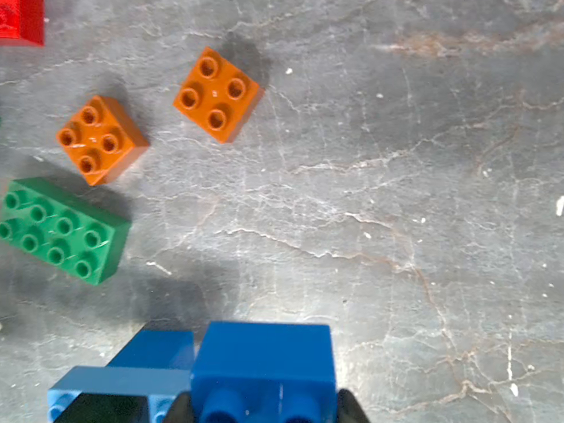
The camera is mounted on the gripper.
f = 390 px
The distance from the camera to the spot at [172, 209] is 0.211 metres.
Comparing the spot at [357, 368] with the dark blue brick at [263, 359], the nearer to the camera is the dark blue brick at [263, 359].
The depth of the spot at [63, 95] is 0.207 metres.
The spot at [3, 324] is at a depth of 0.233 metres.
